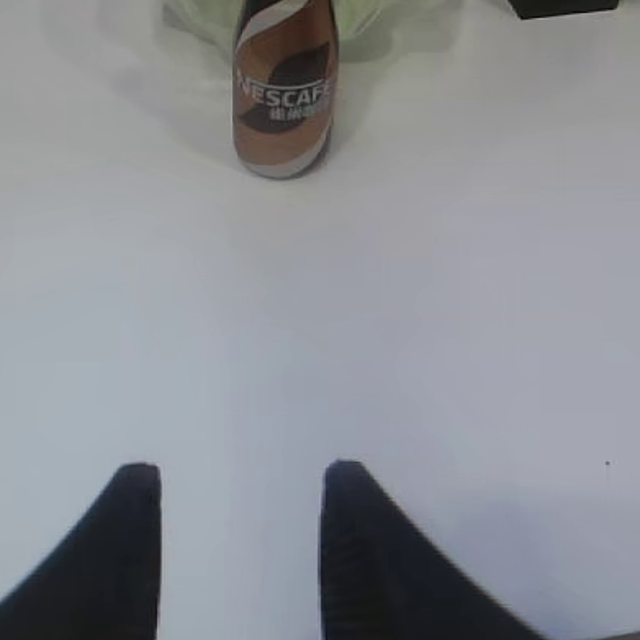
right shift needed to reach the brown plastic coffee bottle seen at (283, 90)? yes
How much approach distance remains between the fingertips and the brown plastic coffee bottle seen at (283, 90)? 33.2 centimetres
